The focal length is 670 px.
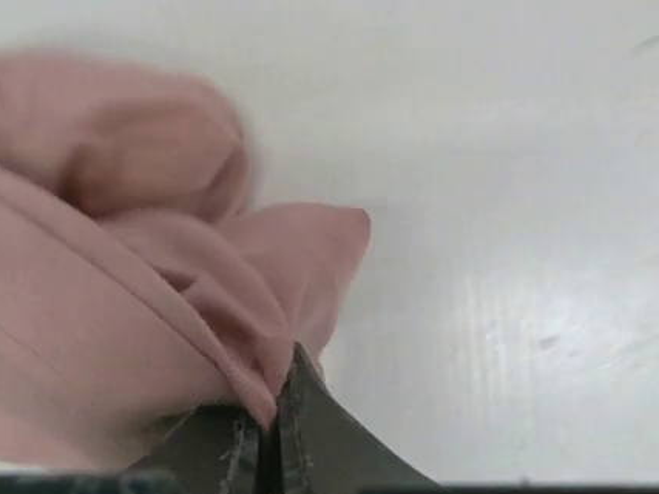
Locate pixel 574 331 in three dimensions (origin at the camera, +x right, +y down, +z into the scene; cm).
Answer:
(9.1, 3.2, 25.6)

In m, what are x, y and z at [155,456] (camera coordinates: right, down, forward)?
(-0.022, 0.026, 0.081)

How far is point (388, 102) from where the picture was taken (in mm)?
267

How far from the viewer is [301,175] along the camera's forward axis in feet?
0.885

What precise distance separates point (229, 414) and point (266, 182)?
0.181m

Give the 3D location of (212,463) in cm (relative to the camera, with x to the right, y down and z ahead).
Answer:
(-1.4, 2.6, 7.9)

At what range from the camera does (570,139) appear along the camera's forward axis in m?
0.258

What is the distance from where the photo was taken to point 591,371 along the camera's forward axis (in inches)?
10.02

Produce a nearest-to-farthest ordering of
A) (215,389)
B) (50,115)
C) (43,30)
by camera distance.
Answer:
1. (215,389)
2. (50,115)
3. (43,30)

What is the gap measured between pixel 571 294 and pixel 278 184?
0.120m

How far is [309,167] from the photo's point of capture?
0.270m

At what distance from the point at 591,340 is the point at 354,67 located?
0.139 metres

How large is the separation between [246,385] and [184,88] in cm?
15.6

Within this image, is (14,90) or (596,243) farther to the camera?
(596,243)

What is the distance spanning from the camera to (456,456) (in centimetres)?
25.9

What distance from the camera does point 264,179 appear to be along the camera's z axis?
0.892 ft

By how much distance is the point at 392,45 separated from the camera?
267 millimetres

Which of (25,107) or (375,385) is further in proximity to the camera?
(375,385)

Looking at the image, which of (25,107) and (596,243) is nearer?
(25,107)

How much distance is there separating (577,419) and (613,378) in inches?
0.78

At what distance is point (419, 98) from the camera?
265mm

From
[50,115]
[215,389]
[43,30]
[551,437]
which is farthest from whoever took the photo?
[43,30]

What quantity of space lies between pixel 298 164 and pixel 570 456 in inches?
6.02
